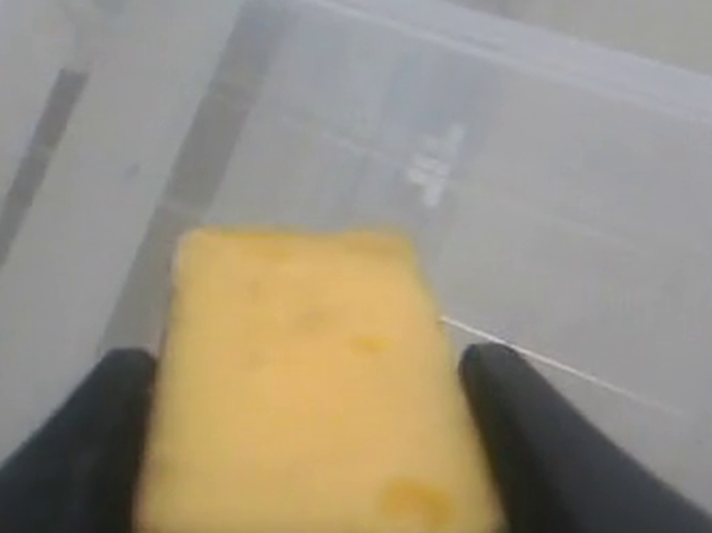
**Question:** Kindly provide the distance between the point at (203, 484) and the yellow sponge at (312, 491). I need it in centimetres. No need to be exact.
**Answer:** 1 cm

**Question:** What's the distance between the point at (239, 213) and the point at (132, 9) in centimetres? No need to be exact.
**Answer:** 6 cm

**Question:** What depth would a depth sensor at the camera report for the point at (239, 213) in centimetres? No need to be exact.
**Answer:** 24 cm

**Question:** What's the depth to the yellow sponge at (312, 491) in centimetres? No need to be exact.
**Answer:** 9 cm

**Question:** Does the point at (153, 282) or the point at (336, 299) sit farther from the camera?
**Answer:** The point at (153, 282)

